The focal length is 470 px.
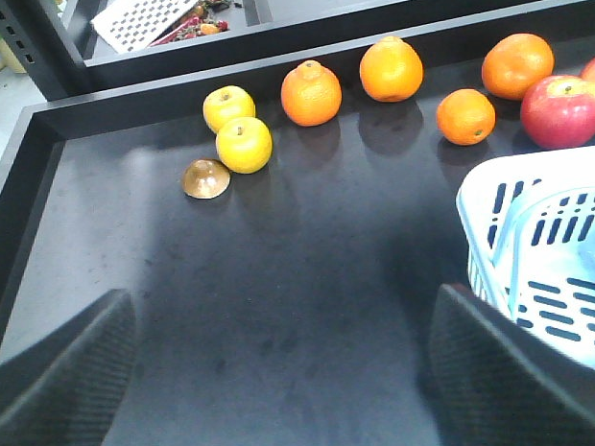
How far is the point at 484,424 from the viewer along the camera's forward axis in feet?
0.32

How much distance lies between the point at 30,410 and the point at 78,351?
0.056ft

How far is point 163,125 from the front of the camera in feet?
2.62

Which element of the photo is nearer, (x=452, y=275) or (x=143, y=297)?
(x=452, y=275)

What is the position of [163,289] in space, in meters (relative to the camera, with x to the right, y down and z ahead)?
(-0.167, 0.083, 0.596)

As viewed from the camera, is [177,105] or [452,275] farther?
[177,105]

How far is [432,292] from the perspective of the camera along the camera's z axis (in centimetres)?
54.3

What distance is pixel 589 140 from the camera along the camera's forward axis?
0.64m

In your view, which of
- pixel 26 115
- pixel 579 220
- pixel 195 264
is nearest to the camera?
pixel 579 220

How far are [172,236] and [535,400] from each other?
1.982ft

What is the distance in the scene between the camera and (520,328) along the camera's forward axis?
0.10 metres

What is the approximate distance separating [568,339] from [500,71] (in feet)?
1.21

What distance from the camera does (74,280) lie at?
24.60 inches

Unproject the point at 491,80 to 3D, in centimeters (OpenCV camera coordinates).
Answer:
(27.7, -20.4, 68.0)

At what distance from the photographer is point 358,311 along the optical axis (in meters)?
0.54

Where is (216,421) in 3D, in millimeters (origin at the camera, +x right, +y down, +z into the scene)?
(-82, 201, 492)

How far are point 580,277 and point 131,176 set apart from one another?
612 millimetres

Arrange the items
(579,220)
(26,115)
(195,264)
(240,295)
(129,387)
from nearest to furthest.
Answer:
1. (129,387)
2. (579,220)
3. (240,295)
4. (195,264)
5. (26,115)

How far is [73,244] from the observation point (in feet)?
2.18

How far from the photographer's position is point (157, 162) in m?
0.74

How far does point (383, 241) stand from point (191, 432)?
30.2 centimetres

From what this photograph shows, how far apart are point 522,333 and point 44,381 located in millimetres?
84

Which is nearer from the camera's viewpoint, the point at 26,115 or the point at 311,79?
the point at 311,79
